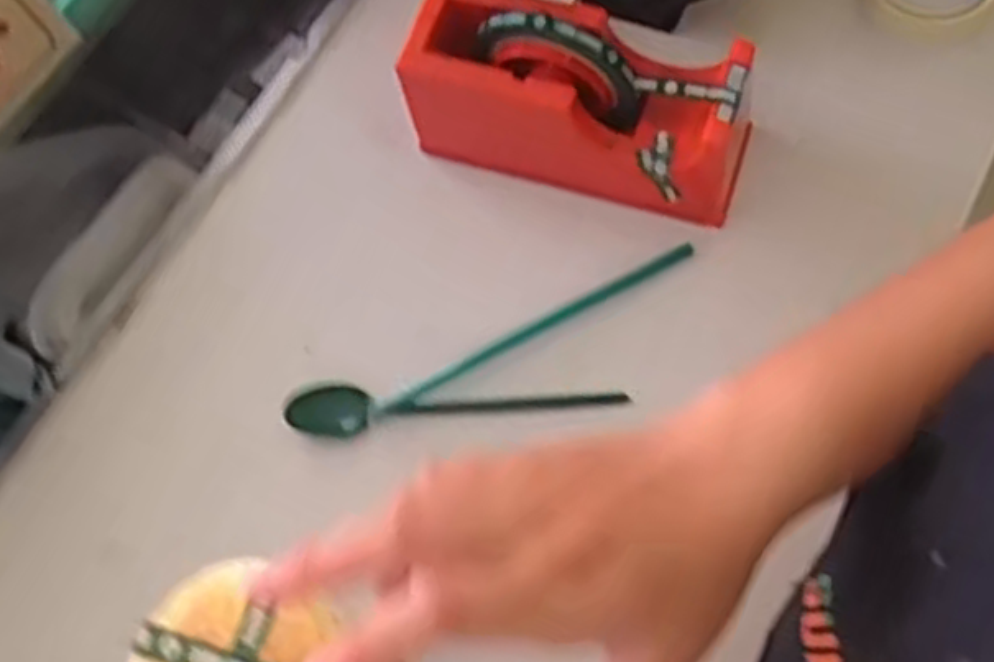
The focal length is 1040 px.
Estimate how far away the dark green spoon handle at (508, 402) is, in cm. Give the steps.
Edges: (387, 410), (632, 399)
True size ≈ 14.3 cm
Apparent size = sqrt((632 - 387)^2 + (410 - 399)^2) = 245 px
Distance = focal length * true size / apparent size = 1040 * 14.3 / 245 = 60.7 cm
